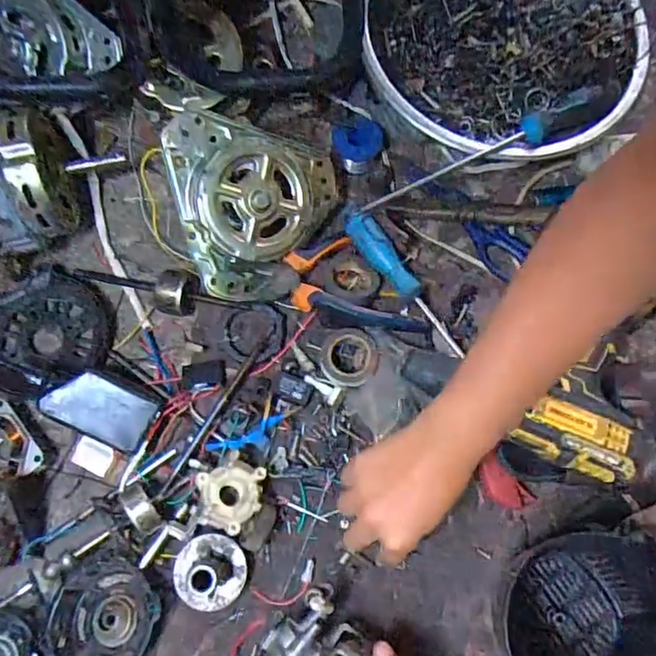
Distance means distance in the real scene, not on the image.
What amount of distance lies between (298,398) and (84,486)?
0.205 m

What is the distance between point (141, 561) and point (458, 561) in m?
0.265

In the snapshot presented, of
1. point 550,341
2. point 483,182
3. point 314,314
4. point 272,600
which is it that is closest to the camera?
point 550,341

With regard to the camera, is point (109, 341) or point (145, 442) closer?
point (145, 442)

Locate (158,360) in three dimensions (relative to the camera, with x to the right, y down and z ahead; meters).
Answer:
(-0.165, 0.031, 0.533)

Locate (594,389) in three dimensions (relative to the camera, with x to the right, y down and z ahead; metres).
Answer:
(0.218, 0.050, 0.447)

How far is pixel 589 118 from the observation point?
0.527 m

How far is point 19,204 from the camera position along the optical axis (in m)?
0.469

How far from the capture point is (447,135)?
1.740 feet

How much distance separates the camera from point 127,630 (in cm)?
44.5

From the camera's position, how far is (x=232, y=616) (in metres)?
0.453

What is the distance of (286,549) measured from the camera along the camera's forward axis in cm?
47.2

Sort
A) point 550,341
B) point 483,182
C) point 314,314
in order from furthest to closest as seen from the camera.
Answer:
1. point 483,182
2. point 314,314
3. point 550,341

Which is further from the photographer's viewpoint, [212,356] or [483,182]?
[483,182]

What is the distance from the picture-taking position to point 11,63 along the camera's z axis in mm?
509

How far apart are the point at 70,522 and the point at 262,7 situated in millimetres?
574

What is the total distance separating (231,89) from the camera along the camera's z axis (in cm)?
51.7

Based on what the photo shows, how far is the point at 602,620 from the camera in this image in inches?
17.12

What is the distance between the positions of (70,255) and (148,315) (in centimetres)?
10.2

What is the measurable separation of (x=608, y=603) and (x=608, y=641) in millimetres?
27

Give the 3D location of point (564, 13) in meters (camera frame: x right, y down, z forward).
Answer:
(0.232, -0.309, 0.537)

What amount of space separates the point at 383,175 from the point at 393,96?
0.079 metres

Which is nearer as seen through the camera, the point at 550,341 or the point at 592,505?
the point at 550,341
